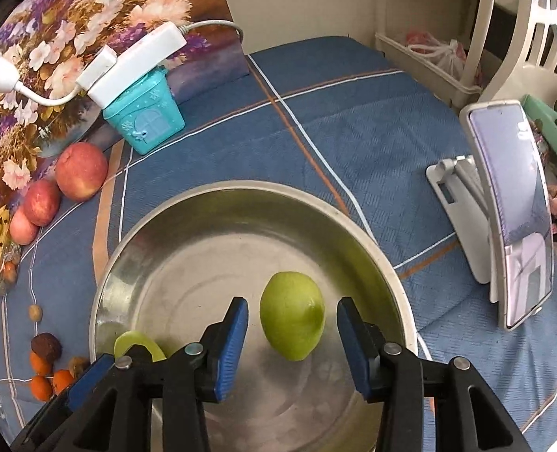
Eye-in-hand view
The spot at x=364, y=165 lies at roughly 193 millimeters from the camera.
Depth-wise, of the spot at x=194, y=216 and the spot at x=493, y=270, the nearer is the spot at x=493, y=270.
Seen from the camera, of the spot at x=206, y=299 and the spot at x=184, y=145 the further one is the spot at x=184, y=145.
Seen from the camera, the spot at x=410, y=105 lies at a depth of 221 millimeters.
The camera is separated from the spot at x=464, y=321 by 124 millimeters.
